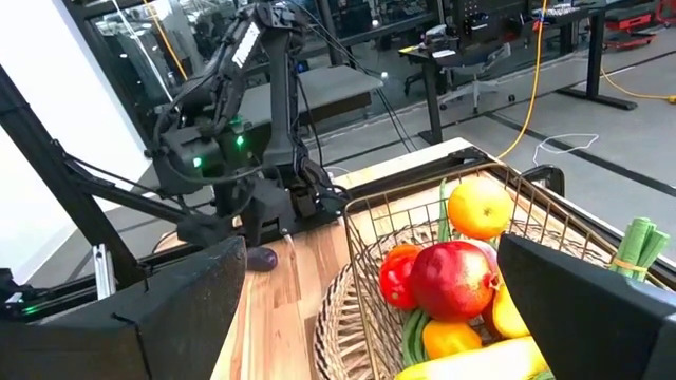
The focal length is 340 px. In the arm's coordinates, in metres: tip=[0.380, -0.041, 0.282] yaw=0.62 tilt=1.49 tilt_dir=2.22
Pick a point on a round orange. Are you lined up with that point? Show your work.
Round orange: at (480, 207)
Where the gripper would land, going straight down: below the picture
Gap right in the picture ≈ 0.112 m
Gap up in the picture ≈ 0.265 m
Picture right, in the arm's axes = (cos(yaw), sin(yaw)) = (cos(0.62), sin(0.62)) = (0.814, 0.581)
Picture up, in the arm's axes = (-sin(yaw), cos(yaw)) = (-0.581, 0.814)
Move = gap right · picture right + gap up · picture up = 0.112 · (0.814, 0.581) + 0.265 · (-0.581, 0.814) = (-0.063, 0.281) m
Goal = tip + move = (0.380, -0.041) + (-0.063, 0.281) = (0.317, 0.240) m
Length of the move = √((-0.063)² + 0.281²) = 0.288 m
Lined up (within 0.02 m)? 0.288 ≥ 0.02, so no
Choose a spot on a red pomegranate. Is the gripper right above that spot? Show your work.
Red pomegranate: at (454, 276)
Where the gripper would land, going straight down: below the picture
Gap right in the picture ≈ 0.053 m
Gap up in the picture ≈ 0.164 m
Picture right, in the arm's axes = (cos(yaw), sin(yaw)) = (cos(0.62), sin(0.62)) = (0.814, 0.581)
Picture up, in the arm's axes = (-sin(yaw), cos(yaw)) = (-0.581, 0.814)
Move = gap right · picture right + gap up · picture up = 0.053 · (0.814, 0.581) + 0.164 · (-0.581, 0.814) = (-0.052, 0.164) m
Goal = tip + move = (0.380, -0.041) + (-0.052, 0.164) = (0.328, 0.123) m
Length of the move = √((-0.052)² + 0.164²) = 0.172 m
Lined up (within 0.02 m)? 0.172 ≥ 0.02, so no
